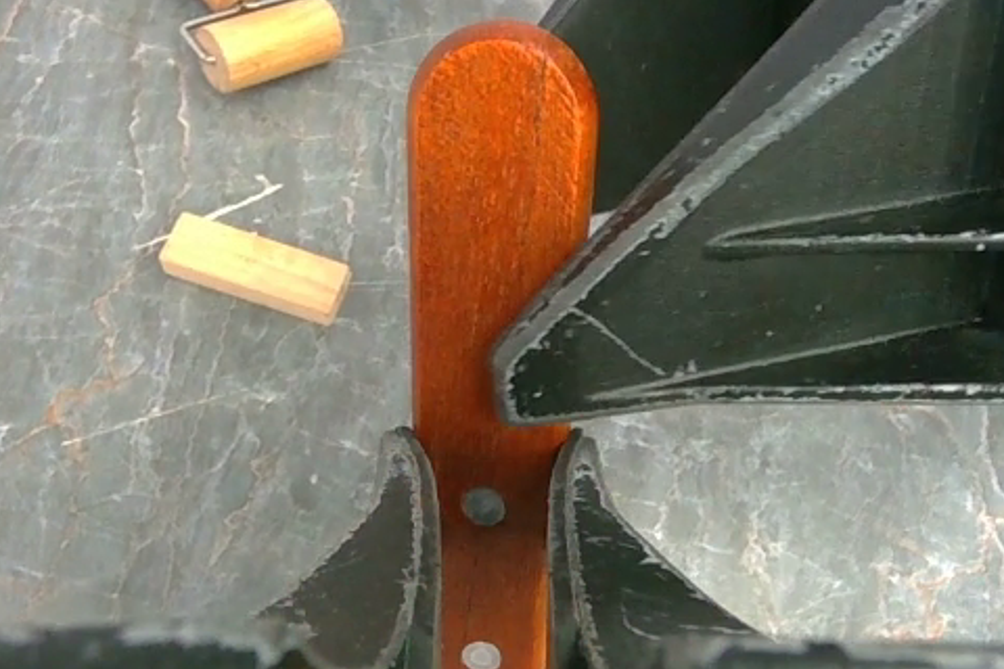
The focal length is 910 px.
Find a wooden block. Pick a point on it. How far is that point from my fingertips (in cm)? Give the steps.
Where the fingertips would meet: at (502, 458), depth ~ 14.9 cm
Wooden block: at (220, 258), depth ~ 37.5 cm
Forward = object depth - fingertip depth = 37.5 - 14.9 = 22.6 cm
Right of the fingertips ~ -12.0 cm
Down from the fingertips ~ -5.5 cm
Distance = sqrt(forward**2 + right**2 + down**2) = sqrt(22.6**2 + (-12.0)**2 + (-5.5)**2) = 26.2 cm
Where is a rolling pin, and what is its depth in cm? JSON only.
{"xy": [262, 40], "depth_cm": 40.0}
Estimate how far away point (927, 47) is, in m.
0.11
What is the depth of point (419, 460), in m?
0.13
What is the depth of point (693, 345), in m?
0.12
